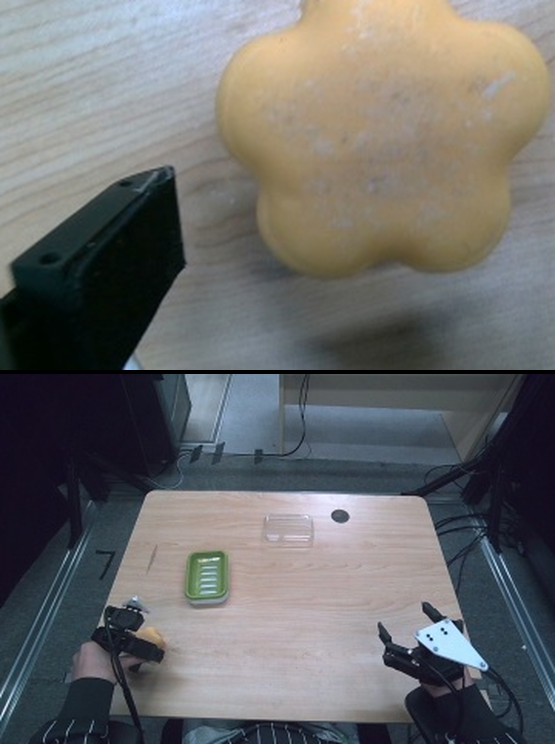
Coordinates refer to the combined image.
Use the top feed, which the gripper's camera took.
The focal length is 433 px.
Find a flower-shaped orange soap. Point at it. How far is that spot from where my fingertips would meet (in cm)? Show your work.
Where the fingertips would meet: pixel (369, 208), depth ≈ 11.4 cm
Flower-shaped orange soap: pixel (385, 114), depth ≈ 7.5 cm
Forward = object depth − fingertip depth = 7.5 − 11.4 = -3.9 cm
Right of the fingertips ≈ 0.0 cm
Down from the fingertips ≈ -1.9 cm
Straight-line distance = √(forward² + right² + down²) = √((-3.9)² + 0.0² + (-1.9)²) = 4.3 cm
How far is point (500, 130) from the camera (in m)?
0.076
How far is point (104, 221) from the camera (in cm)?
6.9
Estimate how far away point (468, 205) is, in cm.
7.8
